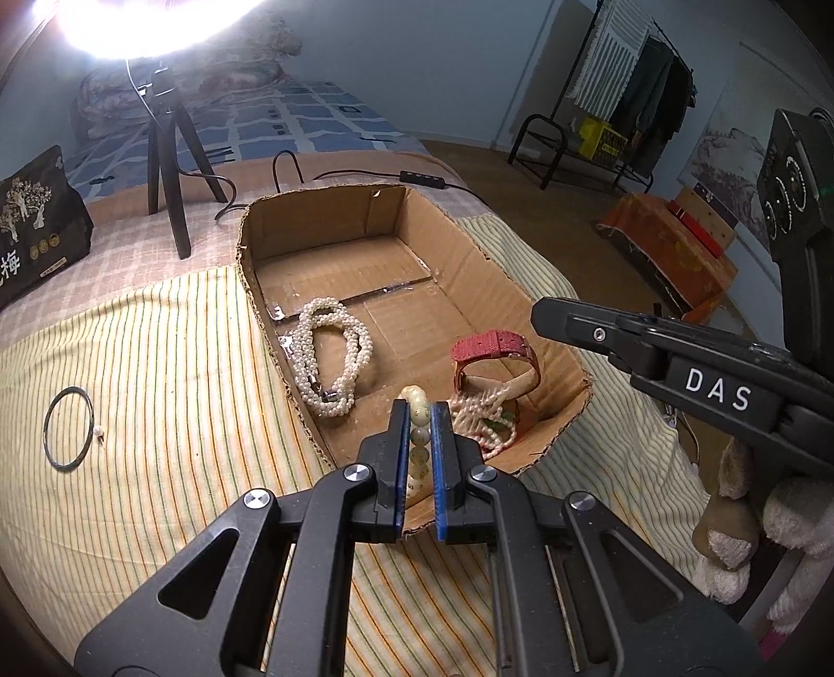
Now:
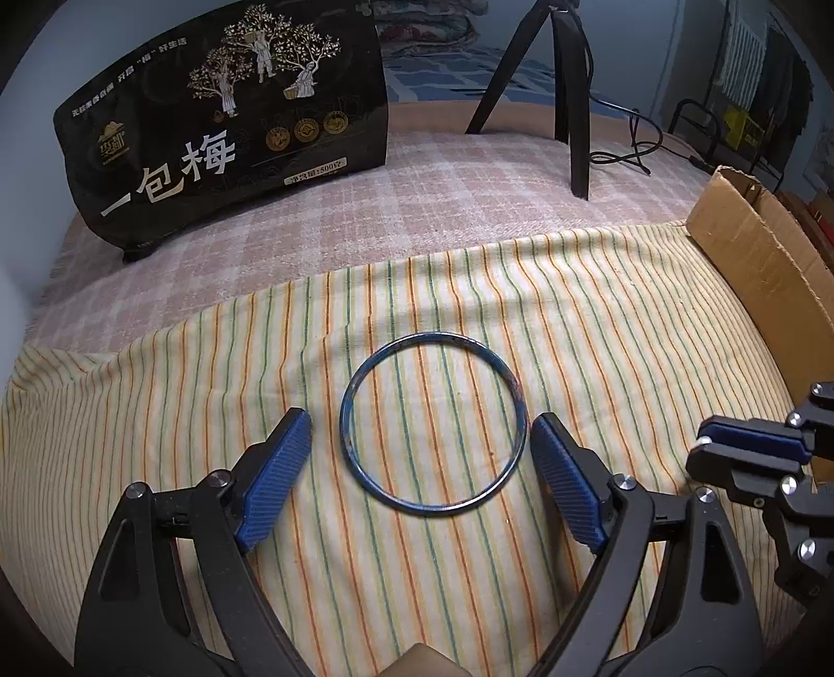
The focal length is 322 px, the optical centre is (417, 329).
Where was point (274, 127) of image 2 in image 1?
[32, 246]
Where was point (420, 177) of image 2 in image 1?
[94, 264]
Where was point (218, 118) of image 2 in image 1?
[12, 243]
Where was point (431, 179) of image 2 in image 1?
[97, 265]
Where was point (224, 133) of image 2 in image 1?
[14, 252]
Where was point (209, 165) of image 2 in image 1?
[11, 269]
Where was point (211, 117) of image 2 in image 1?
[9, 242]
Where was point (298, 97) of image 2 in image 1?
[39, 227]
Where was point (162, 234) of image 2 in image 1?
out of view
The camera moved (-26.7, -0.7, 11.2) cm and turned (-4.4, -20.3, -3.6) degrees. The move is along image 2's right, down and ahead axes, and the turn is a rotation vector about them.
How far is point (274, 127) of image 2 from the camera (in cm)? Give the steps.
In image 1: (32, 246)
Lens distortion: too large to triangulate
Estimated depth ~ 16.1 cm
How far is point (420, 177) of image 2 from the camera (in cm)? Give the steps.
In image 1: (94, 264)
Lens distortion: too large to triangulate
Estimated depth ~ 20.6 cm
